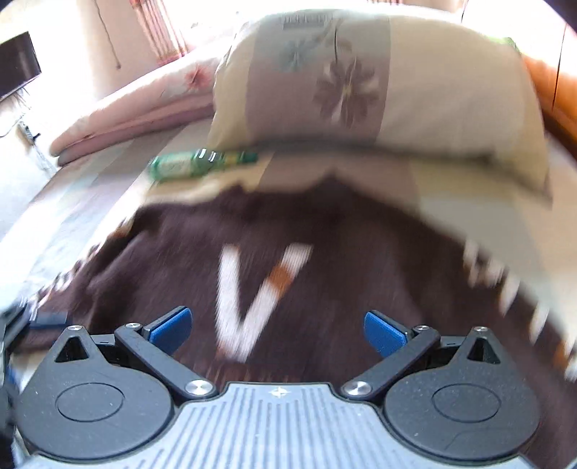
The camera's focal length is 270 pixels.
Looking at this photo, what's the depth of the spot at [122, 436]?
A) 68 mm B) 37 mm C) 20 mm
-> B
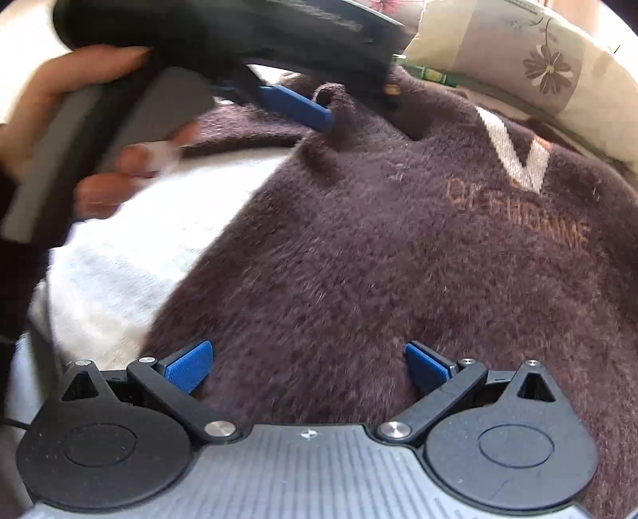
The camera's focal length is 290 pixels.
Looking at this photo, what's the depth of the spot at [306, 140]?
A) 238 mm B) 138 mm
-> A
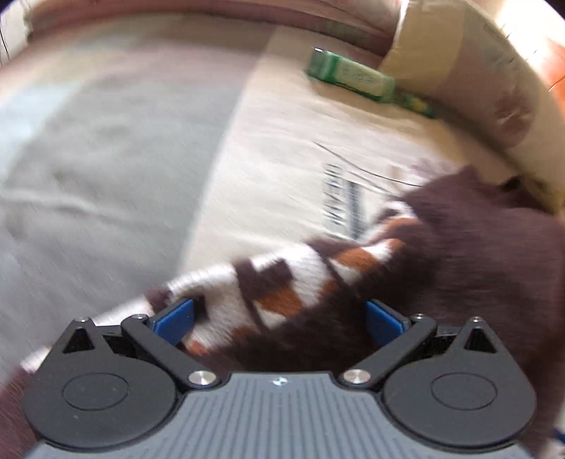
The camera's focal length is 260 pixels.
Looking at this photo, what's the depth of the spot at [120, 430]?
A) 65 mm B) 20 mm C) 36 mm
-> C
